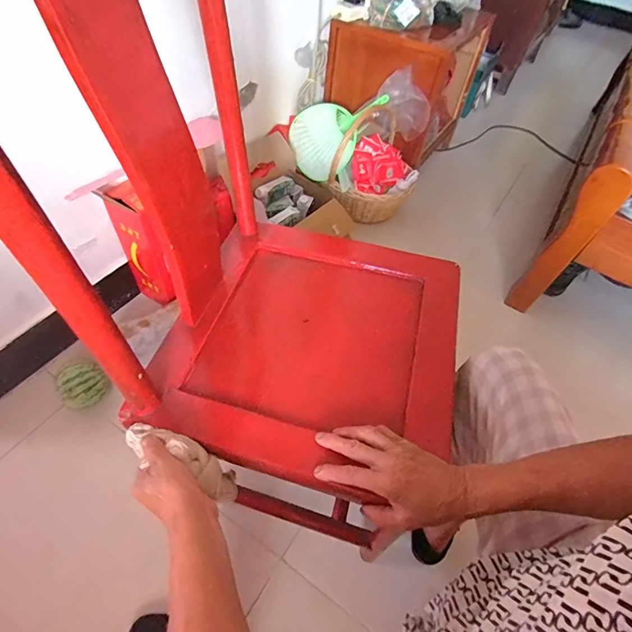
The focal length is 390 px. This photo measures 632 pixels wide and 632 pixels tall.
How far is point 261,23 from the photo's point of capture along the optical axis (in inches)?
44.37

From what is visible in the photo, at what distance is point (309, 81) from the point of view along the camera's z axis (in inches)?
53.44

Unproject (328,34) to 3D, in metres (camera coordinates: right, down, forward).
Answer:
(0.041, -0.949, 1.325)

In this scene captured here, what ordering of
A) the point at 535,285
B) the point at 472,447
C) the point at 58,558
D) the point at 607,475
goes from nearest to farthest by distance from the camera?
the point at 607,475, the point at 472,447, the point at 58,558, the point at 535,285

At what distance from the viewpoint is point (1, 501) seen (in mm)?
883

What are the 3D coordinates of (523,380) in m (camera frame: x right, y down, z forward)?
(0.273, 0.085, 0.517)

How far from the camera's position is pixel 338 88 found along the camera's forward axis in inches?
57.40

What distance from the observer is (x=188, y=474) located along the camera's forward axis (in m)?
0.414

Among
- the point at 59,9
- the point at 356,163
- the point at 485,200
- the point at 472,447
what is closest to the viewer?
the point at 59,9

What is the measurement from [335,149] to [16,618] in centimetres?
145.4

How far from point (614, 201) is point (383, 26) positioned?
894 mm

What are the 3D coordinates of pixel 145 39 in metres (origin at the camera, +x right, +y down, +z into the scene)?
(-0.166, -0.268, 0.381)

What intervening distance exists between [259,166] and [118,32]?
0.887 m

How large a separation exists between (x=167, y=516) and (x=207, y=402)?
0.473ft

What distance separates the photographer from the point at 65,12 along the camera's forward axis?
29.8 centimetres

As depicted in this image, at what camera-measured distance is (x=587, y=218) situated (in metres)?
0.957

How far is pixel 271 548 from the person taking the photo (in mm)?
767

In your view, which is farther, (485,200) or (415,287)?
(485,200)

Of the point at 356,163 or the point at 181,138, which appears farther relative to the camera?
the point at 356,163

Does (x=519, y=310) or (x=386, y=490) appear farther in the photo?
(x=519, y=310)

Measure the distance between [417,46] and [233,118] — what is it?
3.429 feet

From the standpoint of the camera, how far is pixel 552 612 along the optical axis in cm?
25.6

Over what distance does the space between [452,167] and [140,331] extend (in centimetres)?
157.0
